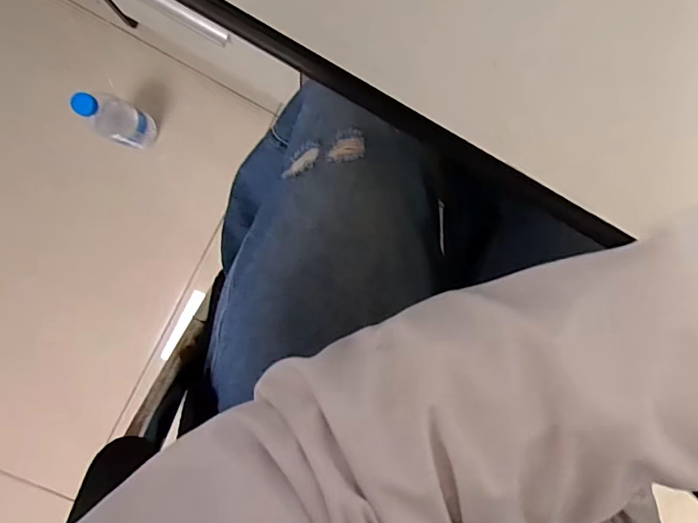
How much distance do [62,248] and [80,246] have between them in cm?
3.9

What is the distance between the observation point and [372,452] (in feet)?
0.54

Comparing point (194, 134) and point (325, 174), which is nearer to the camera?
point (325, 174)

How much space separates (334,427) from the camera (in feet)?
0.57

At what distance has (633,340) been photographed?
6.09 inches

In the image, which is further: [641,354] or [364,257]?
[364,257]

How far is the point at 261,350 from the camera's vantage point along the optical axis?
1.195 ft

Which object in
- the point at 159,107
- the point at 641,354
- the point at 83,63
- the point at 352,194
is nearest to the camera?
the point at 641,354

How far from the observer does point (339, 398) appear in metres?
0.18

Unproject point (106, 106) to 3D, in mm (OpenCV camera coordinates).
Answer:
(-340, -217, 690)

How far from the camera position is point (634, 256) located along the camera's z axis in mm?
169

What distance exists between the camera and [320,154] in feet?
1.29

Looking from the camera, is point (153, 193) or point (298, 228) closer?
point (298, 228)

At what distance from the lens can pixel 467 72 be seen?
45.6 centimetres

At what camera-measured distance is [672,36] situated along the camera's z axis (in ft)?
1.31

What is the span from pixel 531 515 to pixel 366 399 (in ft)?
0.22

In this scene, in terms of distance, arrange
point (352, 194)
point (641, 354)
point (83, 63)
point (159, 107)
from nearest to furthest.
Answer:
point (641, 354) < point (352, 194) < point (83, 63) < point (159, 107)

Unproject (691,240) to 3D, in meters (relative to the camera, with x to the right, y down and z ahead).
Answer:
(0.111, -0.007, 0.160)

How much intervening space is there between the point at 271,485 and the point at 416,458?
0.158 ft

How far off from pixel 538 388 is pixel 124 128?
2.524 feet

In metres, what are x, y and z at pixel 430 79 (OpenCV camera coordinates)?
(0.076, -0.170, 0.461)

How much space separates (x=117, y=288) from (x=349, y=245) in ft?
1.67

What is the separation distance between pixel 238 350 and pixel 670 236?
0.30 m
